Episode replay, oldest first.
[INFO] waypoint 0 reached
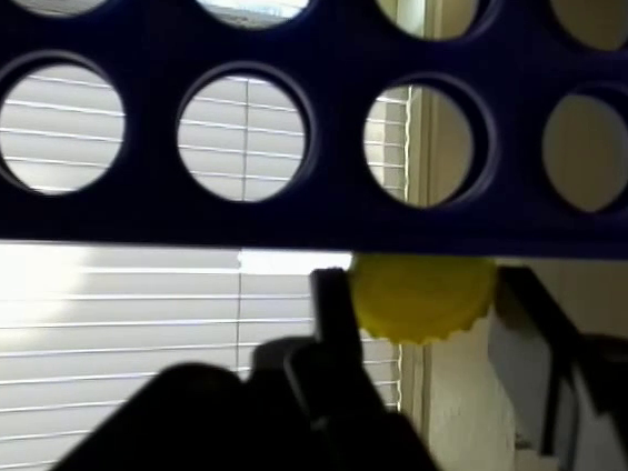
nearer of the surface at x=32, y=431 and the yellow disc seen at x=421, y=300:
yellow disc seen at x=421, y=300
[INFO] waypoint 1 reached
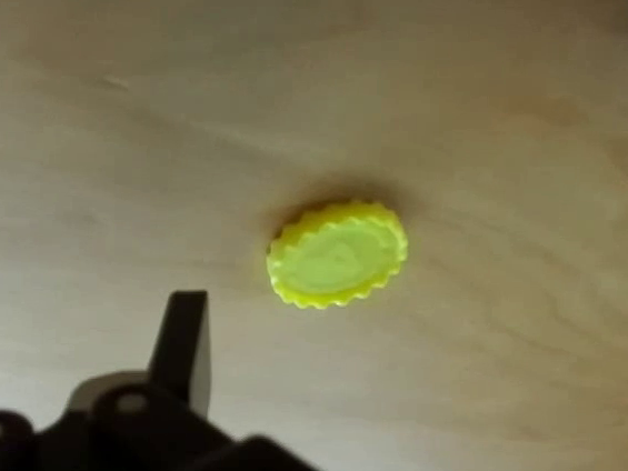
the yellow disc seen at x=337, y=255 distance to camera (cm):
17.8
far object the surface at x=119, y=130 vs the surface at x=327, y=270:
surface at x=327, y=270
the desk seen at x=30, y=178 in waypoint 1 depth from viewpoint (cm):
14.3
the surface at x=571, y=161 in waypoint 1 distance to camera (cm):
18.5
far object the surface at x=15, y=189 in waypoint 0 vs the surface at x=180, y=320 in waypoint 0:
surface at x=180, y=320 in waypoint 0
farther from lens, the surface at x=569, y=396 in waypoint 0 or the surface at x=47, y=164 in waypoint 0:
surface at x=47, y=164 in waypoint 0
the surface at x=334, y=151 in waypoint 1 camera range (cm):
16.0
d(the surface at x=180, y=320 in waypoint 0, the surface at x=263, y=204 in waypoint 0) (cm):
54.1
